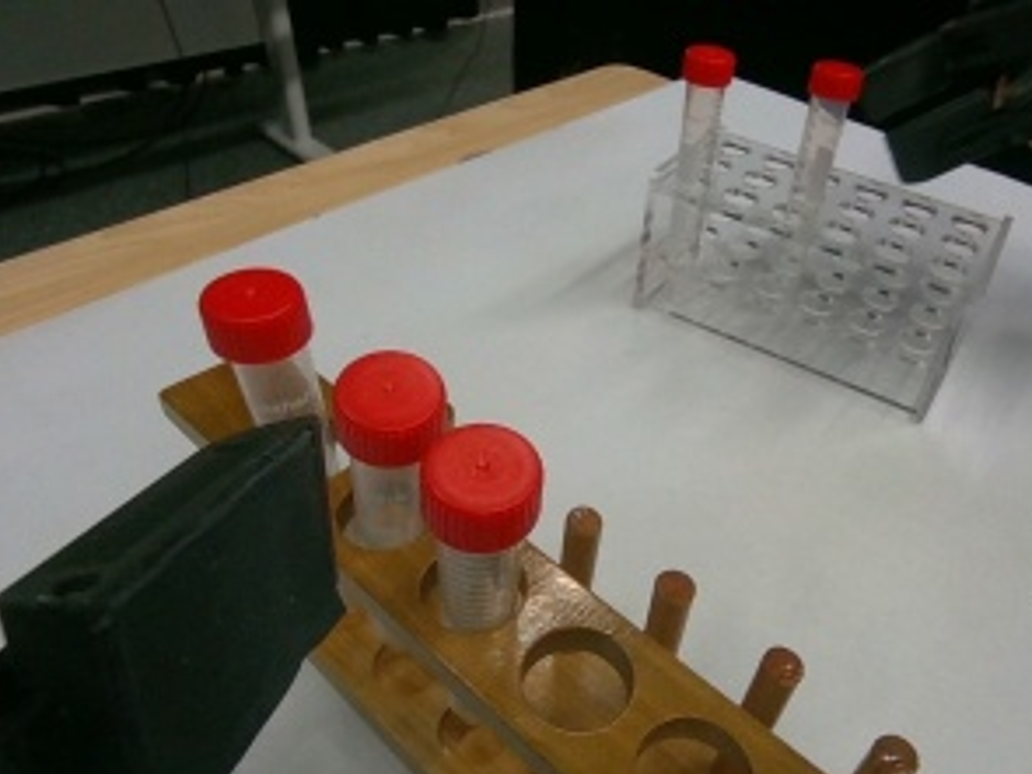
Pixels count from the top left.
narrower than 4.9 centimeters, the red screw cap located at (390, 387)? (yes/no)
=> Yes.
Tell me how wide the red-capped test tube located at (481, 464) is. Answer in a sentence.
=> The breadth of the red-capped test tube located at (481, 464) is about 1.8 centimeters.
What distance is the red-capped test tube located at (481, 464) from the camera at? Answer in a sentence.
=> The red-capped test tube located at (481, 464) has a depth from the camera of 13.0 centimeters.
